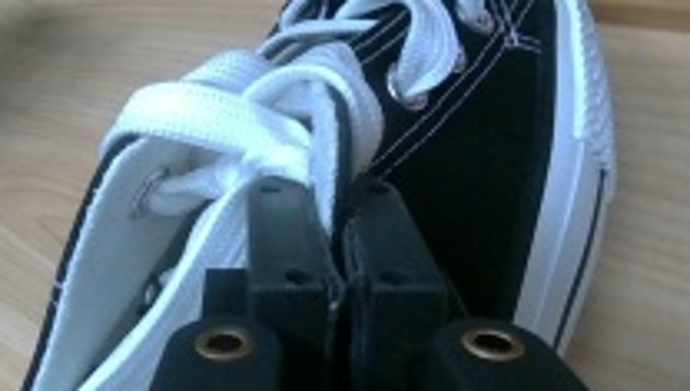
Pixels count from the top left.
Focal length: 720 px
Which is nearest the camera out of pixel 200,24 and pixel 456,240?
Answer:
pixel 456,240
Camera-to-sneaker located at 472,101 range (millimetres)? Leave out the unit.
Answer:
170
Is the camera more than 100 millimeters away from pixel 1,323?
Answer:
yes
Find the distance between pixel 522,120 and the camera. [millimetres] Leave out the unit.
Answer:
164
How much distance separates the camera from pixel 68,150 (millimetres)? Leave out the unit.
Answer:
292
